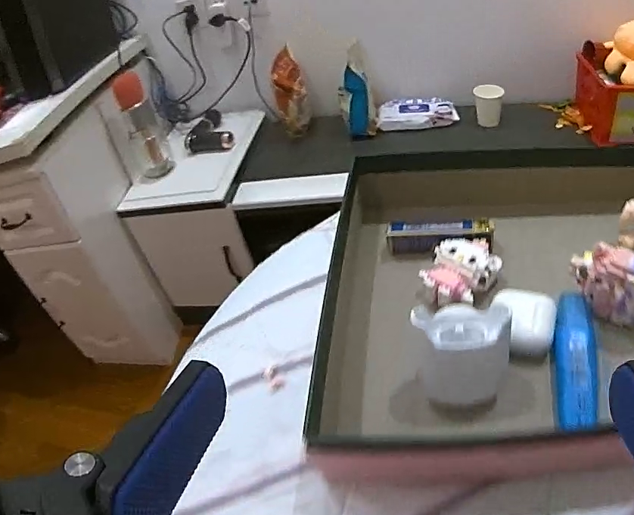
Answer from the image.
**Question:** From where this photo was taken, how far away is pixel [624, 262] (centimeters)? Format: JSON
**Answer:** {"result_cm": 23}

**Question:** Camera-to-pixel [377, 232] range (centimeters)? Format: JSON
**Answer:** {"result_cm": 37}

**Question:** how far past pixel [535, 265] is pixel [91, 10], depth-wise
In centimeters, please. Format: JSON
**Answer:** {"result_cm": 62}

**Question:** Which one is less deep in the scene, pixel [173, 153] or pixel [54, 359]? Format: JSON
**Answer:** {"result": "pixel [173, 153]"}

